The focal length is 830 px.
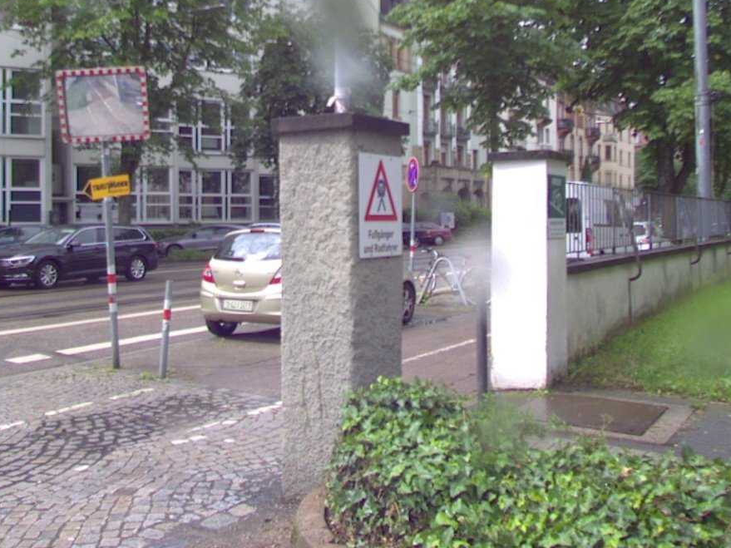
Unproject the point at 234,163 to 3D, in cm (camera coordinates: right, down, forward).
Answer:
(-732, -601, 4555)

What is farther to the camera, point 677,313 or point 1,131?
point 1,131

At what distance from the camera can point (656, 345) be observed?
856 centimetres

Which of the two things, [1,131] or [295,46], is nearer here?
[1,131]

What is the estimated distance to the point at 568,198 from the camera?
23.2 feet

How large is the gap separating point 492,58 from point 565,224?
34.2ft

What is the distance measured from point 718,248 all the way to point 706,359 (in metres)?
7.33

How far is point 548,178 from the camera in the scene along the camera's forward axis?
6.66 m

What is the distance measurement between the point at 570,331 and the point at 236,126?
34508mm

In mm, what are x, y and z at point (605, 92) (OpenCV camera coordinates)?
(10618, -7945, 38076)

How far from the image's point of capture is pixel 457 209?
56.7 m

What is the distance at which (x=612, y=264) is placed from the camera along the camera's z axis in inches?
338

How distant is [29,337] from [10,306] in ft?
14.9

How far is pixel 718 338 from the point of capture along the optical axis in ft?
29.5

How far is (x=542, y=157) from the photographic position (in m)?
6.65

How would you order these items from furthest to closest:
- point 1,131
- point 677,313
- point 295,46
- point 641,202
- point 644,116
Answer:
point 295,46, point 1,131, point 644,116, point 677,313, point 641,202

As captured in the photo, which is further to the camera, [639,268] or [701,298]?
[701,298]

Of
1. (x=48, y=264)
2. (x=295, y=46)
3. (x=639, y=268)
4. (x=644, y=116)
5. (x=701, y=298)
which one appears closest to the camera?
(x=639, y=268)

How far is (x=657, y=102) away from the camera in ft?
93.5

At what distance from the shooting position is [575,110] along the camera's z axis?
3708 centimetres

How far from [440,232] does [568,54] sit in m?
32.9

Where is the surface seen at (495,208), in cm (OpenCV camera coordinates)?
(103, -53, 685)

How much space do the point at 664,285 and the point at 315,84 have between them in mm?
28285
